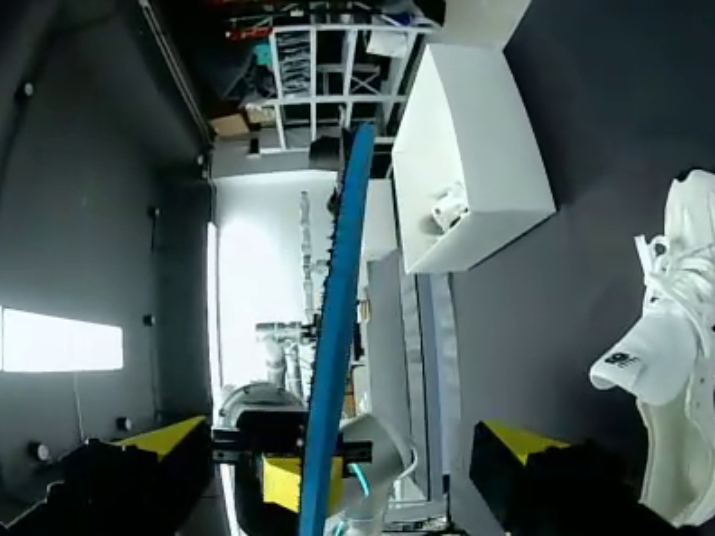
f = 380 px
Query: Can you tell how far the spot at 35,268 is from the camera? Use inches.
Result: 86.0 in
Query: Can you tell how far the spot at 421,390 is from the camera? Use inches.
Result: 50.1 in
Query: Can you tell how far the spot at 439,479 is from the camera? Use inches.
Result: 45.7 in
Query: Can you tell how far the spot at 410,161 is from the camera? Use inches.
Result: 31.2 in
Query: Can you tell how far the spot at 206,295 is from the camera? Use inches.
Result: 183.4 in
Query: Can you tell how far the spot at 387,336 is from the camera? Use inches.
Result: 73.8 in
